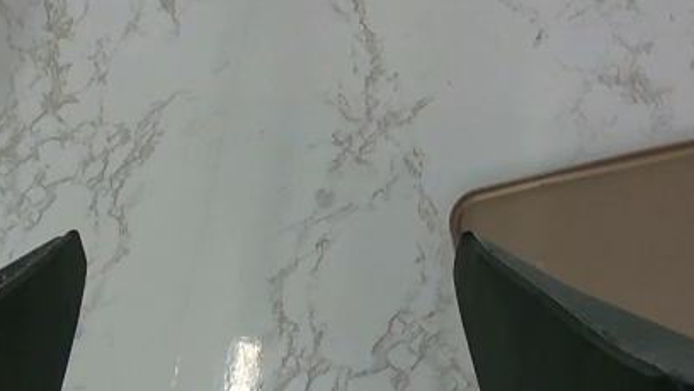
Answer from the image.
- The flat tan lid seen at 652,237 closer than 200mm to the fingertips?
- No
